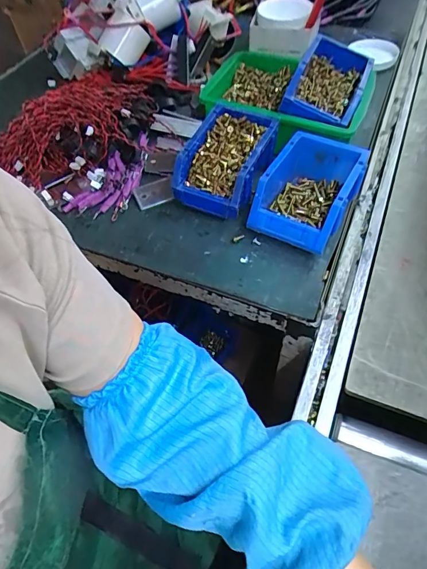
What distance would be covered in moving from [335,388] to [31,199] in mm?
359

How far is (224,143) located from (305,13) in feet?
0.925

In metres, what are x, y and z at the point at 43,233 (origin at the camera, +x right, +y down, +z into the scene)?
(-0.102, -0.030, 0.237)

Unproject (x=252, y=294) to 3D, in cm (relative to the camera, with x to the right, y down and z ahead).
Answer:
(4.8, 1.2, 48.5)

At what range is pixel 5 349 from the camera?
215 millimetres

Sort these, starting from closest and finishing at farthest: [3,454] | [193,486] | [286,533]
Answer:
[3,454]
[286,533]
[193,486]

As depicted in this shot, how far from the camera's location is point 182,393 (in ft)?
0.951

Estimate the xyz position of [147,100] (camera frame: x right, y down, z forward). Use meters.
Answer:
(-0.114, -0.320, 0.687)

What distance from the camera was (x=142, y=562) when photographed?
0.436 m

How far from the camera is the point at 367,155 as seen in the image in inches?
21.43

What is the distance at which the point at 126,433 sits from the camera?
269mm

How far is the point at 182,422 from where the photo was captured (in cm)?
29.9

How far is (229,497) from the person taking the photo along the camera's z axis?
0.269m

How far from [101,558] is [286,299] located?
348 mm

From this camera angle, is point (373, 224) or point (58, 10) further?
point (58, 10)

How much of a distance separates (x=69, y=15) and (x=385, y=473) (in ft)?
2.795

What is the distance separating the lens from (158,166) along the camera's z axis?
23.99 inches

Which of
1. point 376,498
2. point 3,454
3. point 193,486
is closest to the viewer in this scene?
point 3,454

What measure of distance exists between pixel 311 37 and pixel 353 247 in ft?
1.173

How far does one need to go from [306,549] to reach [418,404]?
0.232 meters

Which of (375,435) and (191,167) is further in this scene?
(191,167)

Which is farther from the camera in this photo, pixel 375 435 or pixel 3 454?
pixel 375 435

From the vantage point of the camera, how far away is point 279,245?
0.526m
